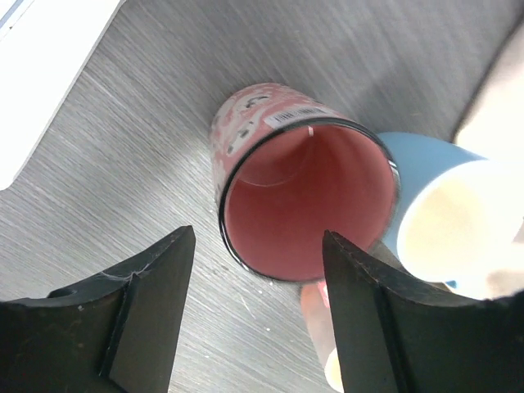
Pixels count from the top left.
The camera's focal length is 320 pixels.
If a robot mixed up left and right and fetched what it thought was the right one of the blue mug @ (x=442, y=213) and the figured mug @ (x=303, y=205) in this image, which would it bring, the blue mug @ (x=442, y=213) or the figured mug @ (x=303, y=205)? the figured mug
If the photo were flipped horizontally, which side would the blue mug @ (x=442, y=213) be on, left or right? left
